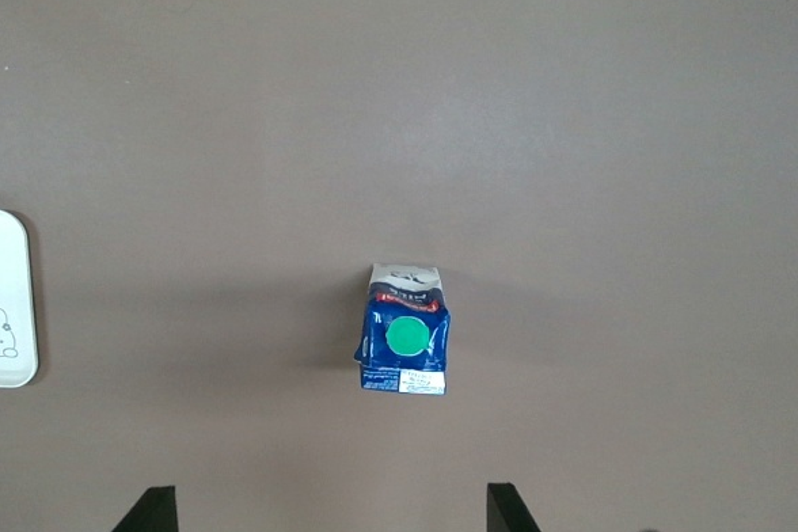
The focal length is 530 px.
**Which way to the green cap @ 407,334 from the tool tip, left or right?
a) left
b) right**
b)

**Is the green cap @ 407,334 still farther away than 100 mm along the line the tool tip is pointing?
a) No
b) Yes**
b)

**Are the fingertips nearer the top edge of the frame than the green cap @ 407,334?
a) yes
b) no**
b)

